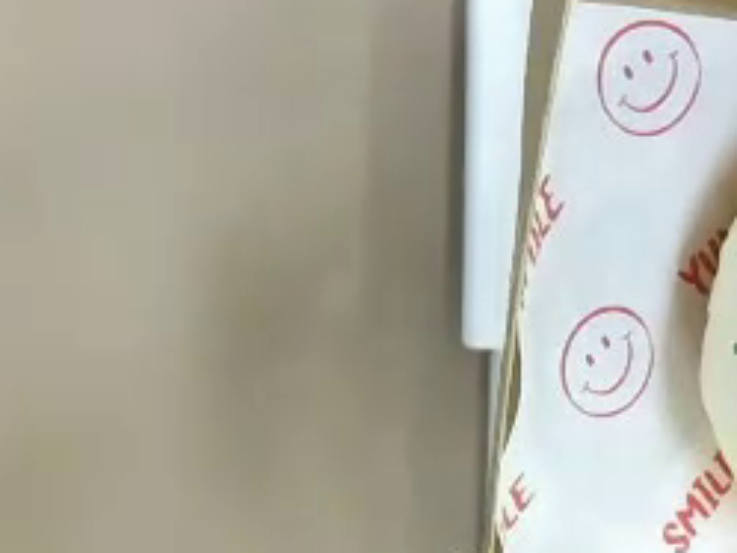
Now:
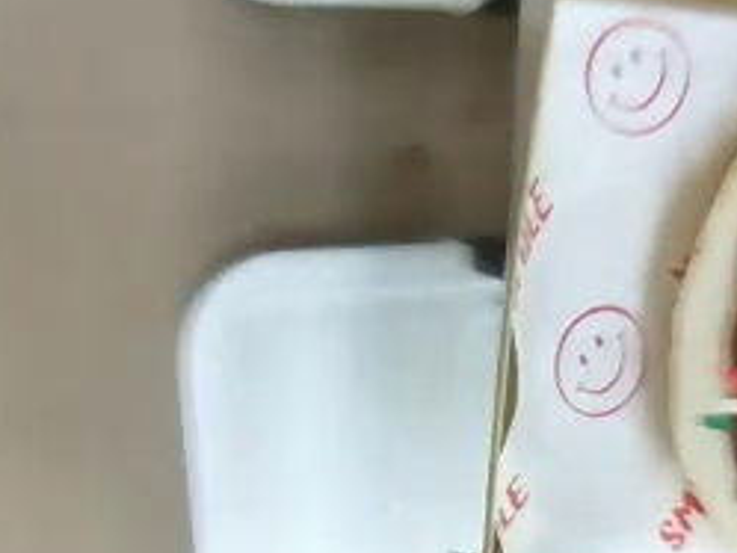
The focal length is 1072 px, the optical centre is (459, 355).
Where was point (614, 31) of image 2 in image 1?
moved
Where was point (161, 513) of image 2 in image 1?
[403, 194]
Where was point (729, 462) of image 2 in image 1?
moved
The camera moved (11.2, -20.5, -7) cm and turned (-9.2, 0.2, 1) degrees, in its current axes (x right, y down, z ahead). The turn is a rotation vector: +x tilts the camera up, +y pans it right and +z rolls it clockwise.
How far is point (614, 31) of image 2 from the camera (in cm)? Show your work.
Match in image 1: it moved, so can't triangulate
Estimated depth ≈ 18.4 cm
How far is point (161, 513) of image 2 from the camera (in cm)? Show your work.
Match in image 1: (403, 194)
Lens distortion: too large to triangulate
Estimated depth ≈ 48.1 cm
